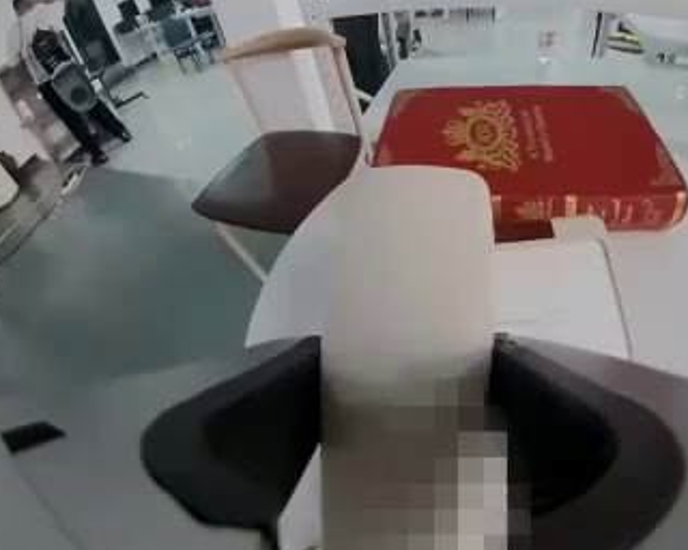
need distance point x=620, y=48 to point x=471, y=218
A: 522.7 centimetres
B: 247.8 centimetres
B
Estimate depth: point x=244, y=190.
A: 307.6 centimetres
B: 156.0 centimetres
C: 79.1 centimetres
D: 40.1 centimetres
C
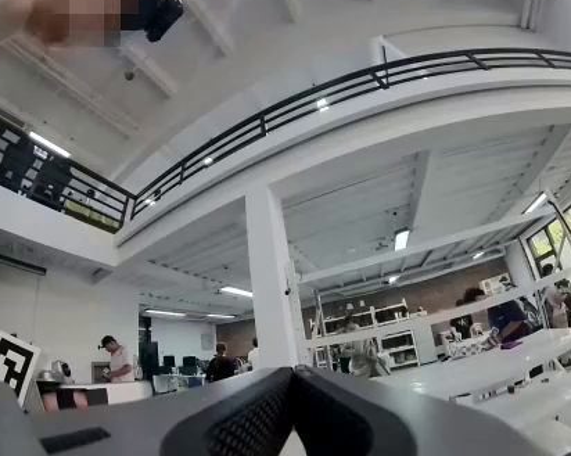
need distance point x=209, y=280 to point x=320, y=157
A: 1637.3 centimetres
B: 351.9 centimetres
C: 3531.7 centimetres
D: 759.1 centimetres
B
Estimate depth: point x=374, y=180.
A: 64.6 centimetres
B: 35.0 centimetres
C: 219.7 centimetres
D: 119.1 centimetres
C
